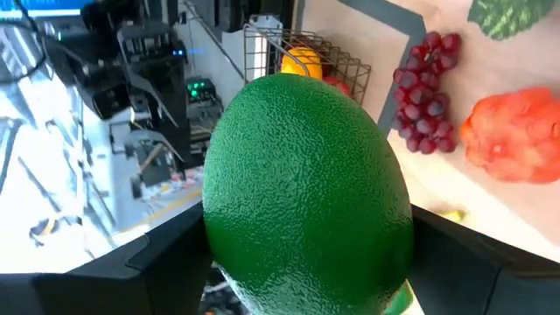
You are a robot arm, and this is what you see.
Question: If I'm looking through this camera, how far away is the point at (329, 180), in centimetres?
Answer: 7.0 cm

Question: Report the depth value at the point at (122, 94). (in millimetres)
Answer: 350 mm

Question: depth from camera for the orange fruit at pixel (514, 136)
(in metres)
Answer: 0.210 m

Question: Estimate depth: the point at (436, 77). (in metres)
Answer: 0.296 m

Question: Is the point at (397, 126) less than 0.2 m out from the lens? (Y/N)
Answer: N

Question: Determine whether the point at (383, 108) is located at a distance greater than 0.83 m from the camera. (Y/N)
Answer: N

